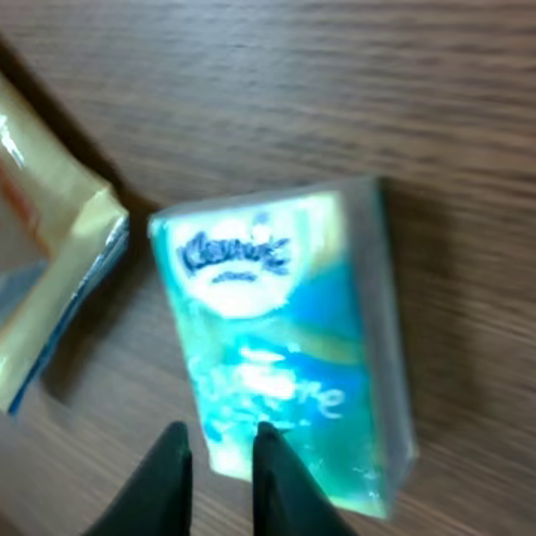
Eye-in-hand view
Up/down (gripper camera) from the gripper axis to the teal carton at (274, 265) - Up
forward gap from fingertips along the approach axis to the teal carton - 2.1 cm
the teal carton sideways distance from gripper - Right by 1.1 cm
